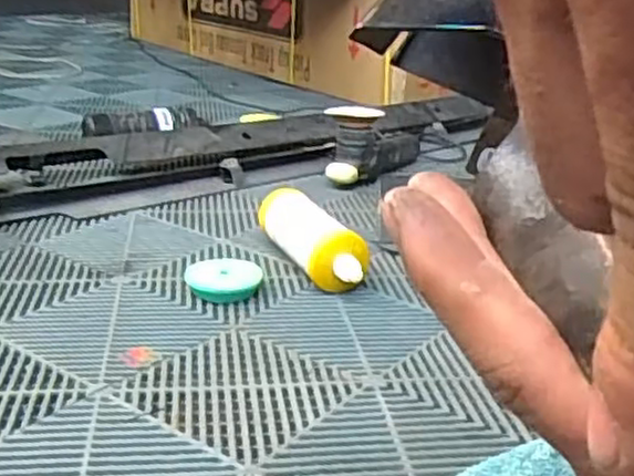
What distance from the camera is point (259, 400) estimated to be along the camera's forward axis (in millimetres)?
793

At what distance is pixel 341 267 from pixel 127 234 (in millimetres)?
366

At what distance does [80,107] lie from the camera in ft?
6.283

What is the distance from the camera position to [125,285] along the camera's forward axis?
102.8 centimetres

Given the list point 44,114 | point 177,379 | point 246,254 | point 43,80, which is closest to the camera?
point 177,379

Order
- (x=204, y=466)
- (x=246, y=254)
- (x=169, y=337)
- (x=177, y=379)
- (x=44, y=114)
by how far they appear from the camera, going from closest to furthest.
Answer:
(x=204, y=466) < (x=177, y=379) < (x=169, y=337) < (x=246, y=254) < (x=44, y=114)

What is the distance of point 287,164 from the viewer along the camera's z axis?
1.530 metres

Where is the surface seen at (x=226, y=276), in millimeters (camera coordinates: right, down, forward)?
(-115, 48, 1009)

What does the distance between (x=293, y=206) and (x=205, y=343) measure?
29.6 cm

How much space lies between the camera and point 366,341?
0.906 metres

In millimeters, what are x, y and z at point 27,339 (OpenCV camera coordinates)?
(-319, 111, 877)

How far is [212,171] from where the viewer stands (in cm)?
145.1

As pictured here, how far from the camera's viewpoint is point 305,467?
2.275ft

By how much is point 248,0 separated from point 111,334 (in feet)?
5.505

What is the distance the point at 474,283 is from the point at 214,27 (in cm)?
248.8

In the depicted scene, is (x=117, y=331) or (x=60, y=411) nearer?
(x=60, y=411)

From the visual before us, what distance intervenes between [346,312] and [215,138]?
0.683 m

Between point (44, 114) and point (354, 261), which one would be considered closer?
point (354, 261)

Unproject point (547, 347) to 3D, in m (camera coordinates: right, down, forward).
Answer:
(0.045, 0.021, 0.155)

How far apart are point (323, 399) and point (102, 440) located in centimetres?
21.7

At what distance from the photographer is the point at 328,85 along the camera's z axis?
2.242 m

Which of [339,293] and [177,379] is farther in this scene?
[339,293]

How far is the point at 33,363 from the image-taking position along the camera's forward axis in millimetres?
835
